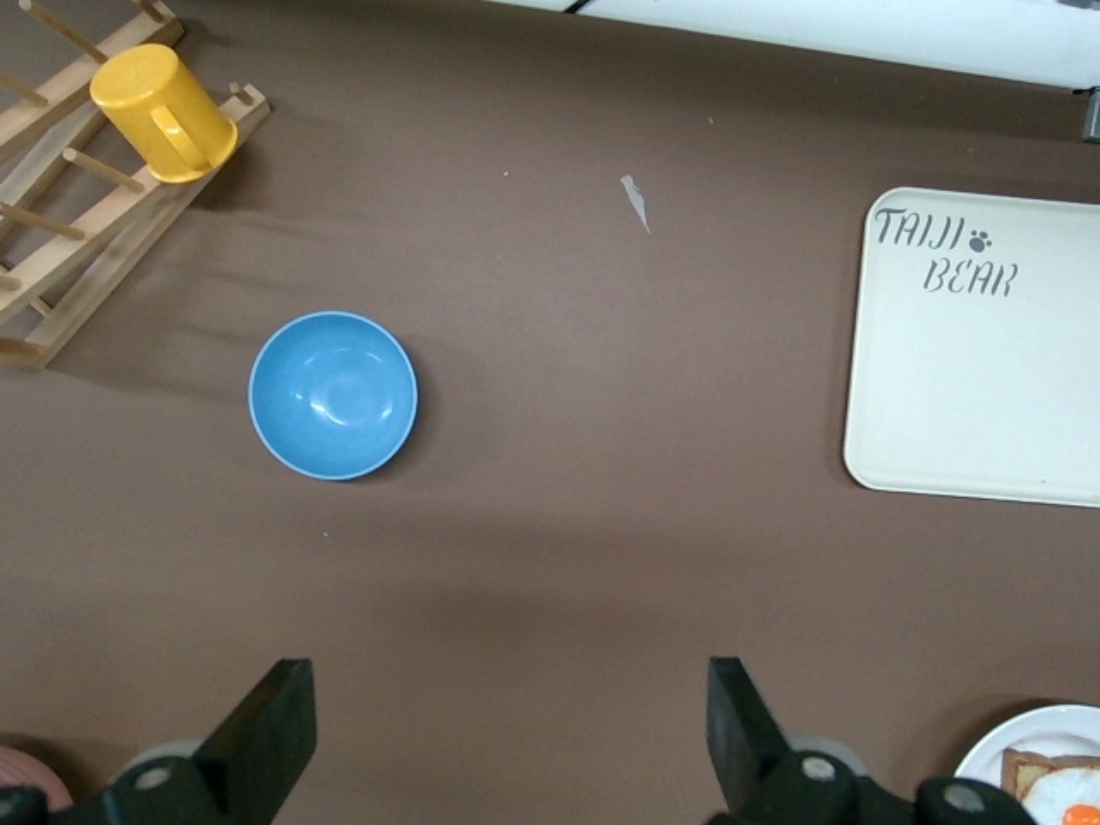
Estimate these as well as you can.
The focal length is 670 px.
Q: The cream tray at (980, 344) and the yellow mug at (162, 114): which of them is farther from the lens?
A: Given the cream tray at (980, 344) and the yellow mug at (162, 114), the farther one from the lens is the cream tray.
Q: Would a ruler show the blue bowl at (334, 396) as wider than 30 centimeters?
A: nope
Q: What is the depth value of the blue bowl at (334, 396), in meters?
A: In this image, the depth of the blue bowl at (334, 396) is roughly 0.567 meters.
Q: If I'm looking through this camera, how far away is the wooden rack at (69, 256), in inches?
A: From the lens, the wooden rack at (69, 256) is about 20.0 inches away.
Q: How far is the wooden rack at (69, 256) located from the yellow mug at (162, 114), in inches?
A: The estimated distance from the yellow mug at (162, 114) to the wooden rack at (69, 256) is 5.5 inches.
